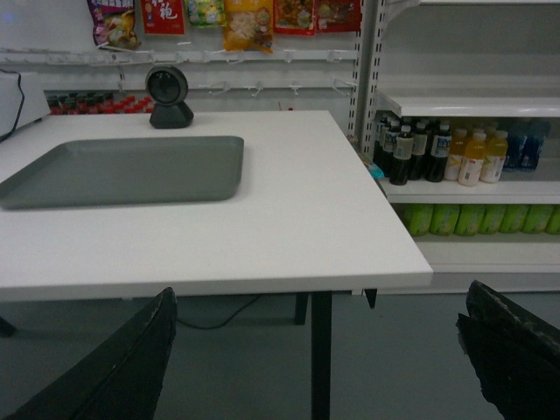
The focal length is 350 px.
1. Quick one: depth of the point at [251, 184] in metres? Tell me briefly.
Roughly 0.56 m from the viewpoint.
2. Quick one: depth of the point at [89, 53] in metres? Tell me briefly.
Roughly 1.28 m from the viewpoint.
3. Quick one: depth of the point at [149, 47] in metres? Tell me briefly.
Roughly 1.28 m from the viewpoint.
